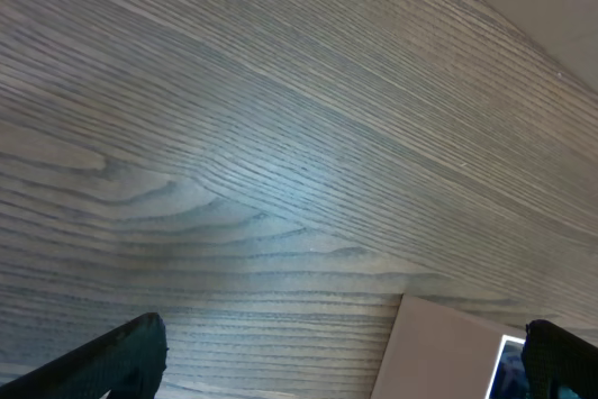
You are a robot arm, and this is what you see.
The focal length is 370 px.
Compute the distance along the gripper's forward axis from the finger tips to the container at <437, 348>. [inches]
~4.2 inches
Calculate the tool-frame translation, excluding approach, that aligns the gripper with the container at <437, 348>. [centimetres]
6.2 centimetres to the right and 12.5 centimetres down
